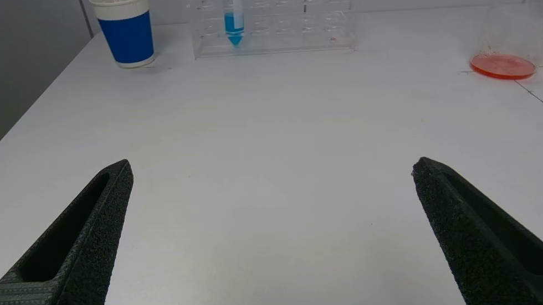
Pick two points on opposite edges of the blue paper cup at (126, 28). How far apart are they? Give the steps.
Real size ≈ 6.4 cm
Endpoints: (104, 33), (150, 24)
Size in pixels = √((150 - 104)² + (33 - 24)²) = 47 px
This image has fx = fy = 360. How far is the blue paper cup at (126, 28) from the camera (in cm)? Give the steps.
Distance = focal length × real size / size in pixels = 360 × 6.4 / 47 = 49.0 cm
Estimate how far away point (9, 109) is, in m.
0.873
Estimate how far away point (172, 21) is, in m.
0.681
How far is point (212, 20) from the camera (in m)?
0.540
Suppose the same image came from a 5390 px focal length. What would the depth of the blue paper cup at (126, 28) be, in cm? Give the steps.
Distance = focal length × real size / size in pixels = 5390 × 6.4 / 47 = 734.0 cm
